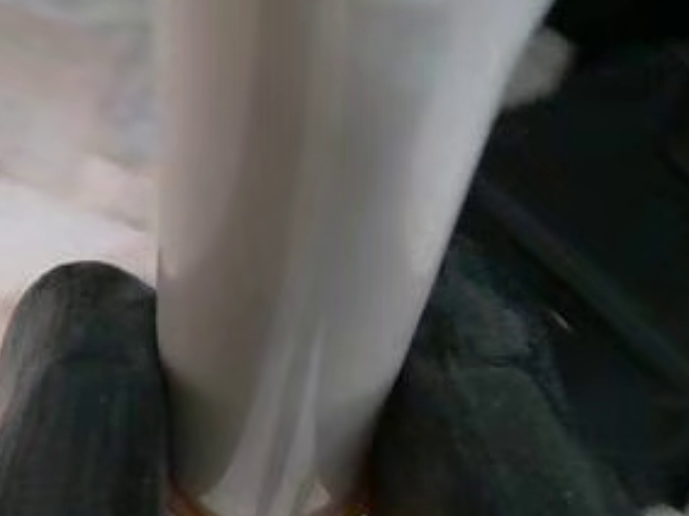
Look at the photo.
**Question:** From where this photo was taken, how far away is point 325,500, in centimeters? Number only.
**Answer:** 9.0

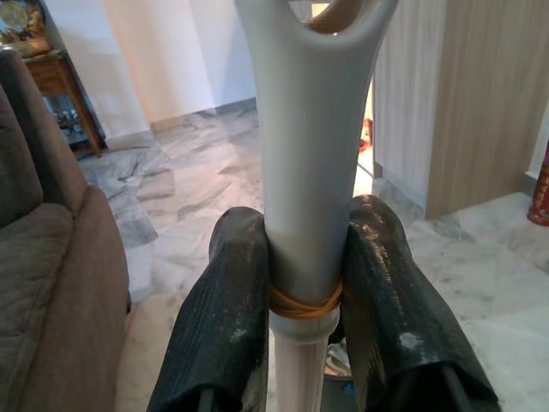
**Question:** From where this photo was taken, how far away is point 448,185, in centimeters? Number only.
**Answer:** 128.8

